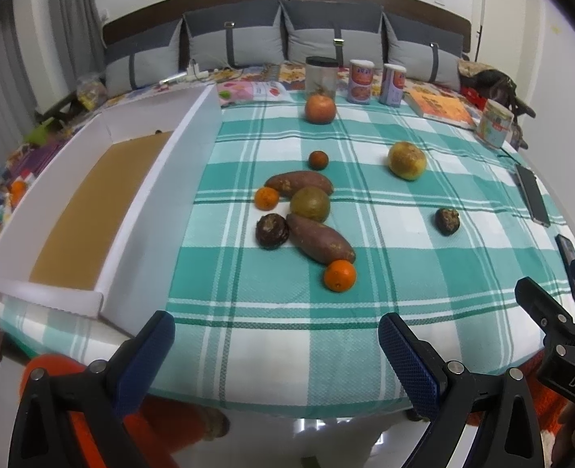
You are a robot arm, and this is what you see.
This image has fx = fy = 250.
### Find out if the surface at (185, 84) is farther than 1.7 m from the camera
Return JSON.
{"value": false}

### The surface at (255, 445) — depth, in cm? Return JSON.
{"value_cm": 54.3}

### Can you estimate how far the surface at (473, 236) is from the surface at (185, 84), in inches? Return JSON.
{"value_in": 51.4}

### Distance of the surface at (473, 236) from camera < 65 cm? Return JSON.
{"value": true}

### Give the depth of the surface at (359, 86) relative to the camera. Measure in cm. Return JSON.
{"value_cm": 54.2}

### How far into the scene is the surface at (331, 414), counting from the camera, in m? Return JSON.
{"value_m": 0.186}

